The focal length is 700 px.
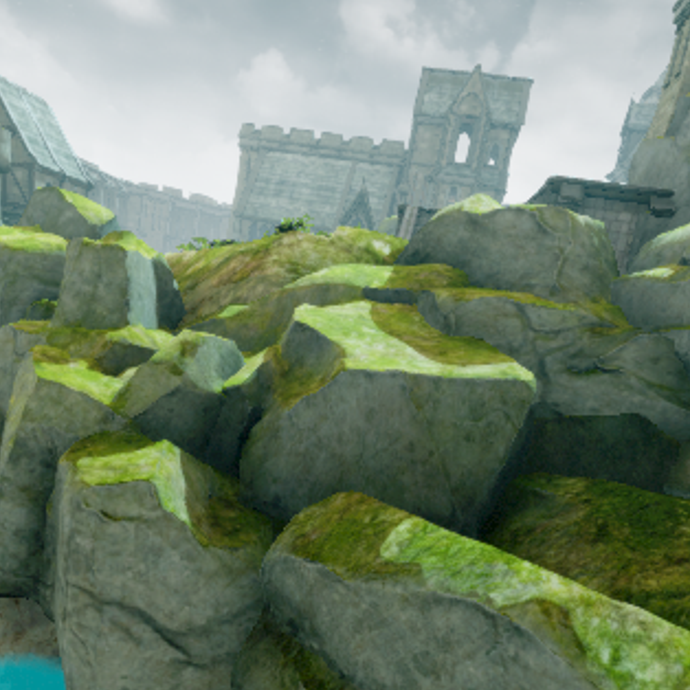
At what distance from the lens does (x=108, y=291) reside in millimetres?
15239

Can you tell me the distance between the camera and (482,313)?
15.0 metres

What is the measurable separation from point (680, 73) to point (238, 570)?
107ft

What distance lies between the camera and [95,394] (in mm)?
12515

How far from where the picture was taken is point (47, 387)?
40.8 ft

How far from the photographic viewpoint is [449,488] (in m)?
11.2

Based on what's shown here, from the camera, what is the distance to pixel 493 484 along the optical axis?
1131 cm

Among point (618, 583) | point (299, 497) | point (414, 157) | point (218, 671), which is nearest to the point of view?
point (618, 583)

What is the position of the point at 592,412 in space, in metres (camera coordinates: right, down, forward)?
(4.85, 1.42, 14.27)

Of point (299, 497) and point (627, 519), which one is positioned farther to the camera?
point (299, 497)

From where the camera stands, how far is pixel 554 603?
7.53m

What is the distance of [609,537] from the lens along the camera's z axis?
10.4 metres

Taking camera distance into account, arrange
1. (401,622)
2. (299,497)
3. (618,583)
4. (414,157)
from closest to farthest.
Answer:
(401,622) → (618,583) → (299,497) → (414,157)

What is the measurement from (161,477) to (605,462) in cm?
815

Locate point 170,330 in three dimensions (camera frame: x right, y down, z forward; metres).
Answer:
(-4.36, -0.26, 17.53)

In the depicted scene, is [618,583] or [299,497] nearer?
[618,583]

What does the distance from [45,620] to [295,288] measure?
9024mm

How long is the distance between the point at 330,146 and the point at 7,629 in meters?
66.8

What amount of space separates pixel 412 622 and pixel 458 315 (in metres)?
7.68

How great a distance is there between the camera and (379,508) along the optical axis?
1034cm

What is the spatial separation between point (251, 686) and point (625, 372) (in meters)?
9.22

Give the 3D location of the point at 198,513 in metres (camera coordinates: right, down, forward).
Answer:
(-2.43, 2.80, 11.22)
